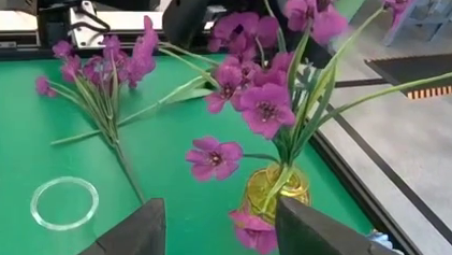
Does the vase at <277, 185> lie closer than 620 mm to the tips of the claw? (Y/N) Y
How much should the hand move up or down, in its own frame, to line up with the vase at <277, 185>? 94 mm down
